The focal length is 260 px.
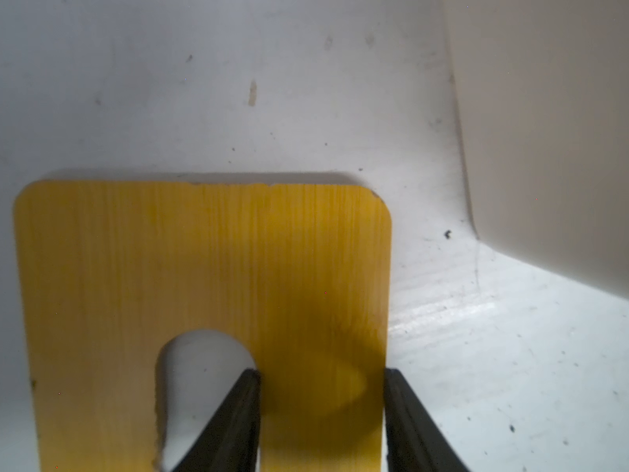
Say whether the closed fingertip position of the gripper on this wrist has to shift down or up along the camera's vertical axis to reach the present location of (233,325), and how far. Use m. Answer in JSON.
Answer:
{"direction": "up", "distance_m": 0.021}

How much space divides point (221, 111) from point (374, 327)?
87 millimetres

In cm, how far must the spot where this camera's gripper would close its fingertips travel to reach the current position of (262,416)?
2.5

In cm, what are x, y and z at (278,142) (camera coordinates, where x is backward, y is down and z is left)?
(-9.2, -3.1, 1.2)

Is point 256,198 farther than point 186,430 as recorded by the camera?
No

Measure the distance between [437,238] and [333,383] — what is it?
2.41 inches

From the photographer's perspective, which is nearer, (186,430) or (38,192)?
(38,192)

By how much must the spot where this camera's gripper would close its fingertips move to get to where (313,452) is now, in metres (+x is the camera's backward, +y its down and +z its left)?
(0.000, 0.024, 0.004)

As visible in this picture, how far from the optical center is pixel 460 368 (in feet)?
0.337

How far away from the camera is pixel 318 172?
93mm

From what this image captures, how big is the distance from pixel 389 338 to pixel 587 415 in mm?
89

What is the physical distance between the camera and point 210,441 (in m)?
0.066

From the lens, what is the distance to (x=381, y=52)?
0.088 meters

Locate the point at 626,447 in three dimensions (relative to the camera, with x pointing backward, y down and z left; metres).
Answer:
(-0.107, 0.082, -0.130)

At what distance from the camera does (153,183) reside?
0.085m

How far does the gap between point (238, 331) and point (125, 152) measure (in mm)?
69

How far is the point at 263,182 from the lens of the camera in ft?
0.308

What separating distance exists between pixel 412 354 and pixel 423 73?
3.80 inches

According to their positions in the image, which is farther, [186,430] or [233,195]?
[186,430]

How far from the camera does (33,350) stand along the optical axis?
3.64 inches

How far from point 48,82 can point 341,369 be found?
13.3 cm

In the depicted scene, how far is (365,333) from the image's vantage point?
0.299 ft

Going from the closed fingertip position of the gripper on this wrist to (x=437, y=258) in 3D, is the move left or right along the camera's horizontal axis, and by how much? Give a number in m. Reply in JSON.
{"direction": "right", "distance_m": 0.042}

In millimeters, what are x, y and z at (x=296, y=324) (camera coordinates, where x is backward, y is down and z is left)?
(-91, 28, 6)

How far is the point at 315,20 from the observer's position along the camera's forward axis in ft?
0.284
